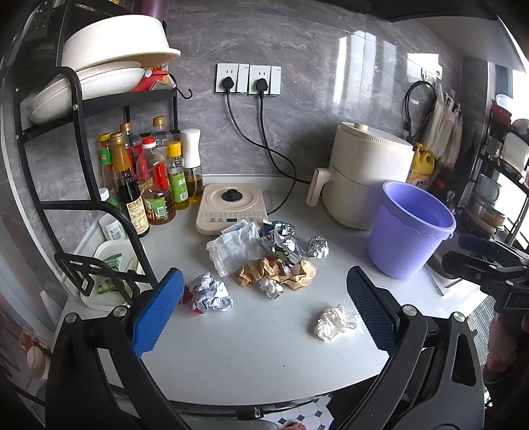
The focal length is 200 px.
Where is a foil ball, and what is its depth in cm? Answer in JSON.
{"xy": [317, 247], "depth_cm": 40.5}
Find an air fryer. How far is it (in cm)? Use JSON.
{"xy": [363, 182], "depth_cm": 43.6}
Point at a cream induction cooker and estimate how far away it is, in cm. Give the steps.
Pixel: (228, 206)
Endpoints: (198, 209), (265, 208)
Apparent size = sqrt((265 - 198)^2 + (209 - 208)^2) = 67 px
Actual size: about 17.3 cm
Distance from the camera = focal length * actual size / apparent size = 200 * 17.3 / 67 = 51.6 cm
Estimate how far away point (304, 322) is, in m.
0.30
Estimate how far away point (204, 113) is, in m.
0.51
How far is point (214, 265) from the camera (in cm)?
38.8
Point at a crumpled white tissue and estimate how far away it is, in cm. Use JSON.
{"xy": [336, 322], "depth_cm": 28.4}
